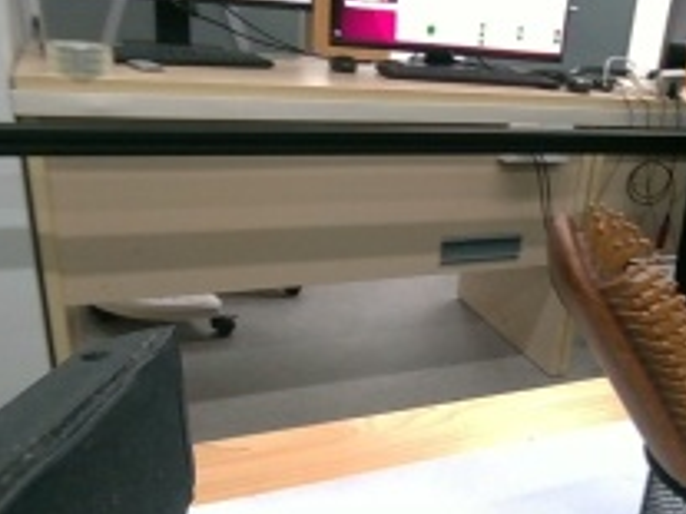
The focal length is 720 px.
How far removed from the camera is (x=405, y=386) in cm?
179.6

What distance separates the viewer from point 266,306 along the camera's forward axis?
2219mm

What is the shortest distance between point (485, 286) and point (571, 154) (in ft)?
2.99

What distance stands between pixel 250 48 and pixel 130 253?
71.5 cm

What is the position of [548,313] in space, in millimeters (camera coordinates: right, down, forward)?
(541, 147, 1834)

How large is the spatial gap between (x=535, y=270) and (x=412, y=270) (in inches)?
15.91

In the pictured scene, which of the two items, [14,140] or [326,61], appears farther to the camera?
[326,61]

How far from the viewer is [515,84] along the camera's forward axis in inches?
65.90

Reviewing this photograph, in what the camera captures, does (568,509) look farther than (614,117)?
No

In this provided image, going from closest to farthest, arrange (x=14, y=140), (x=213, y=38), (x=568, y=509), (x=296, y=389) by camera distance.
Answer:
(x=568, y=509) < (x=14, y=140) < (x=296, y=389) < (x=213, y=38)

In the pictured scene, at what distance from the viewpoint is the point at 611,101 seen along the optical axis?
63.72 inches

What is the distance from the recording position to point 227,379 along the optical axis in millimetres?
1814

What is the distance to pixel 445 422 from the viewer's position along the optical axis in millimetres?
554

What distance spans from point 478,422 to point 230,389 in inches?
50.59

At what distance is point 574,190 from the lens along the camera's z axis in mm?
1687

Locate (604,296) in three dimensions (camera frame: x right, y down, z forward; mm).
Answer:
(102, 15, 268)

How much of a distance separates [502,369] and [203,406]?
761 mm

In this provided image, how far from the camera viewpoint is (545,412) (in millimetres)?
567

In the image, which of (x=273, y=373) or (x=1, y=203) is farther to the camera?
(x=273, y=373)

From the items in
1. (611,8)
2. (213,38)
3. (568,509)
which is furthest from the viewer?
(611,8)

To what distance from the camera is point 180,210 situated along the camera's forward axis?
1453 mm

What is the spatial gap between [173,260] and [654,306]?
1.30m

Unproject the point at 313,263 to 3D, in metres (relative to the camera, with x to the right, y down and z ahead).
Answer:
(-0.057, 0.016, 1.576)
